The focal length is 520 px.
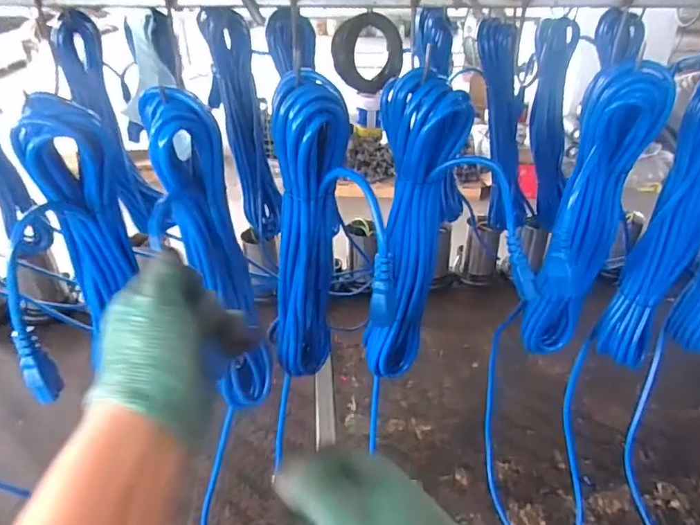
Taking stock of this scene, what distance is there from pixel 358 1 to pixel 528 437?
2.622 ft

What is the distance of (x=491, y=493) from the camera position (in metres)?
0.807

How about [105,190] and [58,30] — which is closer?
[105,190]

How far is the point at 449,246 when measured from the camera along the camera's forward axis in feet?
4.441

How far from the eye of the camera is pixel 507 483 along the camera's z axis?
0.860 m

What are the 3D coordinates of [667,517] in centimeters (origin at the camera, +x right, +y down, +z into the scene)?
(50.7, 40.7, 78.6)

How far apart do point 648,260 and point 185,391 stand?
1.685 ft

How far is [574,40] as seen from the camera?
0.789 metres

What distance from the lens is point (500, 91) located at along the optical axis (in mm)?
819

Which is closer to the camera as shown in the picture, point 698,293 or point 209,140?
point 209,140

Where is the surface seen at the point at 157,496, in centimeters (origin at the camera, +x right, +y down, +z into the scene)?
(-10.9, 13.4, 30.3)

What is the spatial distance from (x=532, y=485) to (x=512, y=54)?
27.74 inches

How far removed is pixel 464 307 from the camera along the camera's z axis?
139.3 cm

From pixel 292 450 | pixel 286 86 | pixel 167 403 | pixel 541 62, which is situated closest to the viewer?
pixel 167 403

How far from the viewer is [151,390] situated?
0.306 m

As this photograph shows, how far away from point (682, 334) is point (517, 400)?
408 mm

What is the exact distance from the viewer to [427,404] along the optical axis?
101.5 centimetres

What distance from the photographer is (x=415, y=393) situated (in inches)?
40.93

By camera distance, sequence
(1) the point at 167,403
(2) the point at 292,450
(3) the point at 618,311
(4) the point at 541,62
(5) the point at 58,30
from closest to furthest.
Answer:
1. (1) the point at 167,403
2. (3) the point at 618,311
3. (5) the point at 58,30
4. (4) the point at 541,62
5. (2) the point at 292,450

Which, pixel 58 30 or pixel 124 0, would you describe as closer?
pixel 124 0

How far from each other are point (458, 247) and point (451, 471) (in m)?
0.630

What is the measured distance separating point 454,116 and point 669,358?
2.833ft

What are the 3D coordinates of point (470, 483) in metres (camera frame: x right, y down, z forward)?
(0.205, 0.375, 0.862)
